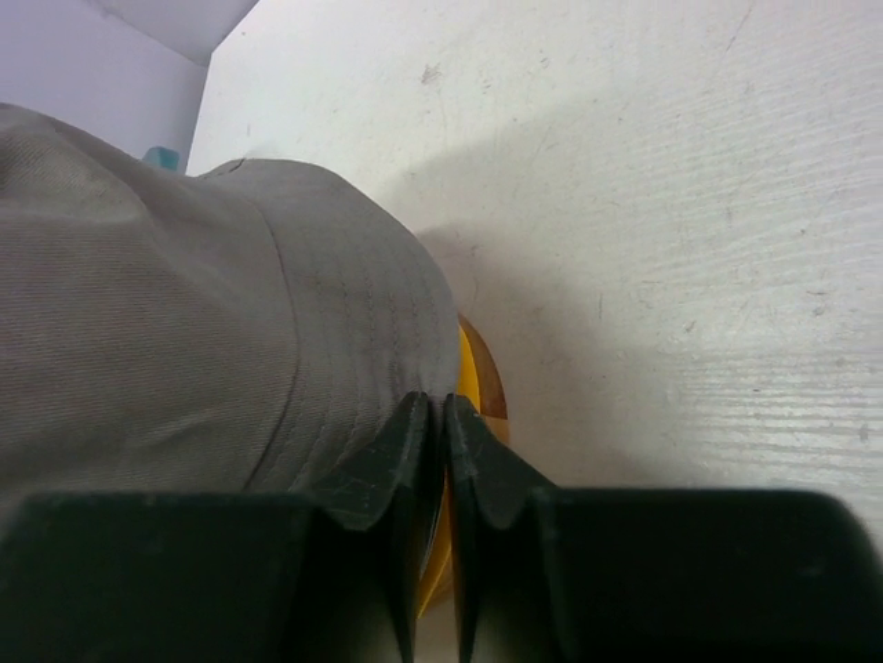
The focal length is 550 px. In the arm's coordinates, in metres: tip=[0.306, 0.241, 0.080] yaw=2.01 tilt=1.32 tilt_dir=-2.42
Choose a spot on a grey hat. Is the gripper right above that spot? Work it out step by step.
Grey hat: at (218, 330)
Spot straight below the gripper: (584, 428)
Offset right in the picture ≈ -0.018 m
Offset up in the picture ≈ 0.012 m
Picture right, in the arm's axes = (cos(yaw), sin(yaw)) = (cos(2.01), sin(2.01)) = (-0.425, 0.905)
Picture up, in the arm's axes = (-sin(yaw), cos(yaw)) = (-0.905, -0.425)
Move = offset right × picture right + offset up × picture up = -0.018 × (-0.425, 0.905) + 0.012 × (-0.905, -0.425) = (-0.003, -0.021) m
Target = tip + move = (0.306, 0.241) + (-0.003, -0.021) = (0.303, 0.220) m
Distance to move = √((-0.003)² + (-0.021)²) = 0.021 m
Lined up (within 0.02 m)? 0.021 ≥ 0.02, so no
